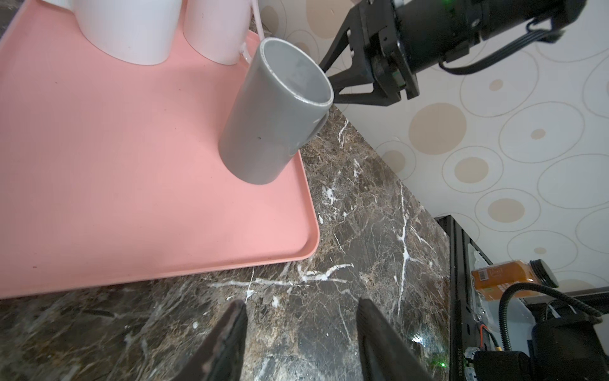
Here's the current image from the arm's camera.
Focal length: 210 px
Prompt: If this photo were turned upside down, which would then appear lower in it: the white mug near column 130, row 28 or the grey mug near column 278, row 116?
Response: The white mug.

Prompt: Using column numbers that increase to the right, is the column of the grey mug near column 278, row 116 the bigger number compared with the white mug near column 130, row 28?
Response: Yes.

